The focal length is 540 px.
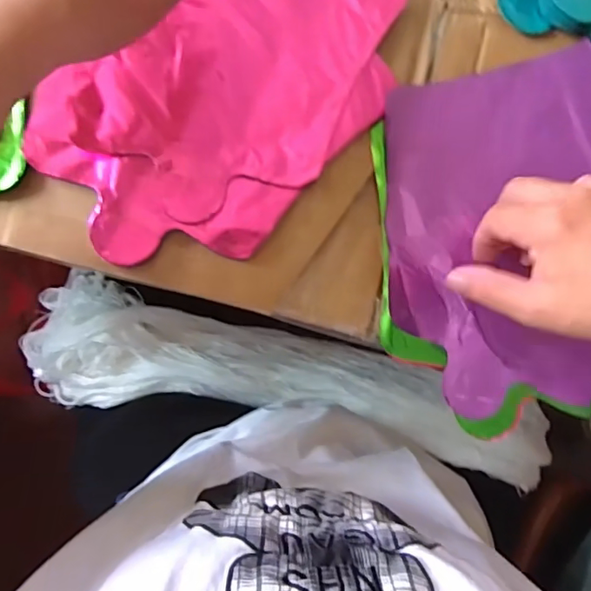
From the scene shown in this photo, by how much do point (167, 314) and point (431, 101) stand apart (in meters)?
0.311

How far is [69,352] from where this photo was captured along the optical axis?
507 mm

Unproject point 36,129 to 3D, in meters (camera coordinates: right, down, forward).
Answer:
(-0.166, -0.107, 0.345)

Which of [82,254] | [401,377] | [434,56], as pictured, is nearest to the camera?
[82,254]

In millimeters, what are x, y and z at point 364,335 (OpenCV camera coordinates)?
(47, 27, 366)

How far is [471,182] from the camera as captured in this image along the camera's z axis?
37.2 centimetres

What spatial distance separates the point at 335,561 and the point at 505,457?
0.346 metres

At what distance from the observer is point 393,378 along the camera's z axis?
0.568m

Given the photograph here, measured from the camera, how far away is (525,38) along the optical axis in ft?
1.250

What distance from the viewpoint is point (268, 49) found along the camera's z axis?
0.365 m

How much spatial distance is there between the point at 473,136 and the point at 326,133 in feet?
0.340

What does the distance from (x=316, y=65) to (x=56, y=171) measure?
18.5 centimetres

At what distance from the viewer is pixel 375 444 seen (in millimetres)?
495

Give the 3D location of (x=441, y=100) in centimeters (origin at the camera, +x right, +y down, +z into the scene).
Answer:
(10.1, -13.5, 37.1)

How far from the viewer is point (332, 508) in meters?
0.308

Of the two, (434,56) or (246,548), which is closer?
(246,548)

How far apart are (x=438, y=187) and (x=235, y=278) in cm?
15.2

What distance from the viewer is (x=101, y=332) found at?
0.494 m

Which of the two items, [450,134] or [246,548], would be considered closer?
[246,548]

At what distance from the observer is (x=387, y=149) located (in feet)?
1.200

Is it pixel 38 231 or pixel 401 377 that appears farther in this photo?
pixel 401 377

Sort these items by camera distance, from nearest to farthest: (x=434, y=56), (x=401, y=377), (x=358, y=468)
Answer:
1. (x=434, y=56)
2. (x=358, y=468)
3. (x=401, y=377)

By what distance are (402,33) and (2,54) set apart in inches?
10.37
